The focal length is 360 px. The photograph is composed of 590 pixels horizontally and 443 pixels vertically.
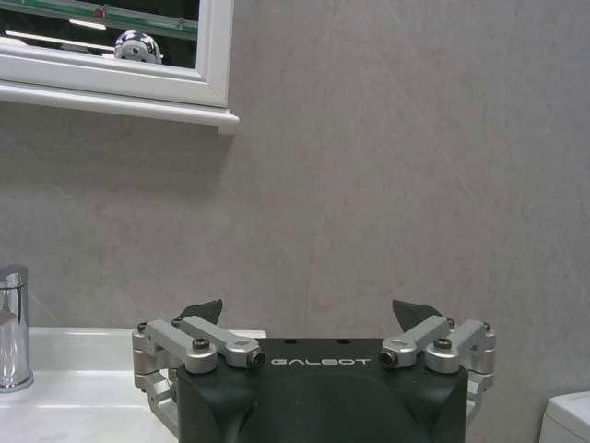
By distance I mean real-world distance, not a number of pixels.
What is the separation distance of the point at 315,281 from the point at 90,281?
0.419 metres

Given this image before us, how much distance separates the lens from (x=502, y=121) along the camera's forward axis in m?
0.758

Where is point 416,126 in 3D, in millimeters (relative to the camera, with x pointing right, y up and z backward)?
(254, 194, -726)

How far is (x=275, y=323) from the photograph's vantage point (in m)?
0.725

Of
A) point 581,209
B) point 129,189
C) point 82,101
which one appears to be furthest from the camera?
point 581,209

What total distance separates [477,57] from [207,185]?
23.51 inches

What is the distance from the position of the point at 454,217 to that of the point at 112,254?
684 mm

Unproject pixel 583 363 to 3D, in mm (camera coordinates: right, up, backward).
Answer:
(722, -346, -881)

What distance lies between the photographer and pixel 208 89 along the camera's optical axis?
0.537 m

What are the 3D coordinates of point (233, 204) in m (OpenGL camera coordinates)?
(-0.106, 0.035, -0.679)

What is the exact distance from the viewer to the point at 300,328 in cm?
73.7

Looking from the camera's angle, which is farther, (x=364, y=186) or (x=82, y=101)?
(x=364, y=186)

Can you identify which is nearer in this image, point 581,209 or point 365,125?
point 365,125

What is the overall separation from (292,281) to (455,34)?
0.587m

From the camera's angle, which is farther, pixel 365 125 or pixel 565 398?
pixel 565 398

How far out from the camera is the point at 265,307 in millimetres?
718

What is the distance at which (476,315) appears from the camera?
0.810 m

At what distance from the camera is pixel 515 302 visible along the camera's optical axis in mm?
825

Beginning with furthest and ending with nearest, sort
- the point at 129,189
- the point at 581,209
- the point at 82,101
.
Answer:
1. the point at 581,209
2. the point at 129,189
3. the point at 82,101

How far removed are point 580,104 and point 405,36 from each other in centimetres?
43.6

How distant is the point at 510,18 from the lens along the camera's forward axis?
72.7 cm

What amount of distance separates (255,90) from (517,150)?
0.573 meters

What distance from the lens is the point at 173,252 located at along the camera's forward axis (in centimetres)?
66.8
